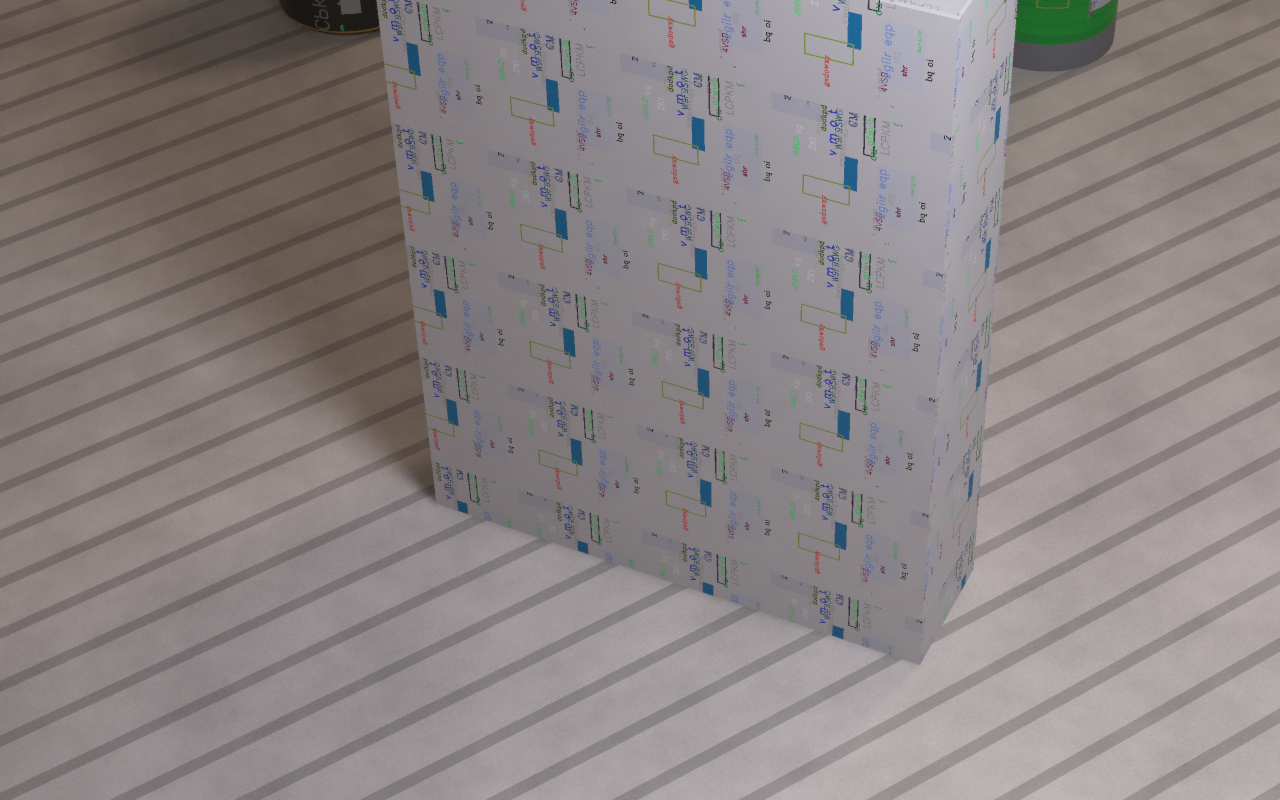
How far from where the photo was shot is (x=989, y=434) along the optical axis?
3.266 ft

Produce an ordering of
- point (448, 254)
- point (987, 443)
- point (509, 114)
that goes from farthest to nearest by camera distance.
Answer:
1. point (987, 443)
2. point (448, 254)
3. point (509, 114)

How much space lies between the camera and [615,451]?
90.8cm

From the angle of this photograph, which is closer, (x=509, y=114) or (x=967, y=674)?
(x=509, y=114)

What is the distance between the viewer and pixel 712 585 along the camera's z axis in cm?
92.9

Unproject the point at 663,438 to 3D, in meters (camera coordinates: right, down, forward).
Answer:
(0.008, 0.014, 0.892)

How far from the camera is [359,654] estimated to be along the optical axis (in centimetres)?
91.8

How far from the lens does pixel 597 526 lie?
939 millimetres

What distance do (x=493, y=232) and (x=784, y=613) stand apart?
17.9 centimetres

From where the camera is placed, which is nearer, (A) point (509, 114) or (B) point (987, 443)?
(A) point (509, 114)

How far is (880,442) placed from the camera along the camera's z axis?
0.844m

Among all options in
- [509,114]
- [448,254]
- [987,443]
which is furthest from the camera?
[987,443]

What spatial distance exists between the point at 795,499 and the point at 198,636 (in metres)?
0.228

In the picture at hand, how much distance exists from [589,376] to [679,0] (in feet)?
0.558

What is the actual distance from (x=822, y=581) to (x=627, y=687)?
0.079 m

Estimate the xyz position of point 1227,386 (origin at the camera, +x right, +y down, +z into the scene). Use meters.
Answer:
(0.236, -0.005, 1.012)

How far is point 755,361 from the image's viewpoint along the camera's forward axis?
33.35 inches

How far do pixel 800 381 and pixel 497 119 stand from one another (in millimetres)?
133

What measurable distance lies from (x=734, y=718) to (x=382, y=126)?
39.7 cm

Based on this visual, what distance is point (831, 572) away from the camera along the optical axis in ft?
2.936

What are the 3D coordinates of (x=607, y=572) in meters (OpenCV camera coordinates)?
(-0.012, 0.065, 0.945)

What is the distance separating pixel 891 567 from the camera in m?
0.879
